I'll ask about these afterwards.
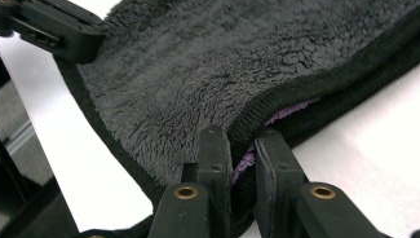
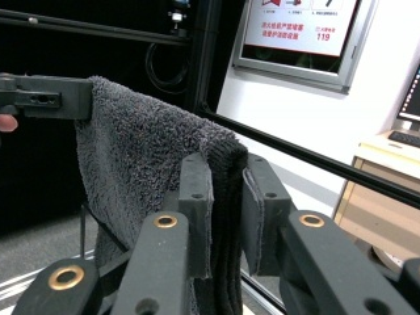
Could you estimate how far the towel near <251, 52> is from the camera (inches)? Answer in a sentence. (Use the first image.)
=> That's 4.8 inches.
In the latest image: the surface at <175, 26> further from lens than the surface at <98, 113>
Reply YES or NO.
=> YES
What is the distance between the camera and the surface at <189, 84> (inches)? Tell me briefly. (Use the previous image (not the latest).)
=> About 5.0 inches from the camera.
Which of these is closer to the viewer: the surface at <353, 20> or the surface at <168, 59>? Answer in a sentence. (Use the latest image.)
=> That's the surface at <353, 20>.
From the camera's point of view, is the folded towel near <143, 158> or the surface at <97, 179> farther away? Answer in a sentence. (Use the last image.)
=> That would be the surface at <97, 179>.
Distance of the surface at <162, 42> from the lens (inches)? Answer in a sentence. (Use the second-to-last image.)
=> The camera is 6.3 inches from the surface at <162, 42>.
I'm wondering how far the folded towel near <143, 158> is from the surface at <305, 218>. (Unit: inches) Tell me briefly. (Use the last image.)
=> Around 4.1 inches.
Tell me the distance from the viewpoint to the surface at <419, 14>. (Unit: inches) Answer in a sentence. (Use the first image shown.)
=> It's about 3.8 inches away.
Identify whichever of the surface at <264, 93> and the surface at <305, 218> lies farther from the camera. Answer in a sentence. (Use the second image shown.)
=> The surface at <264, 93> is farther.
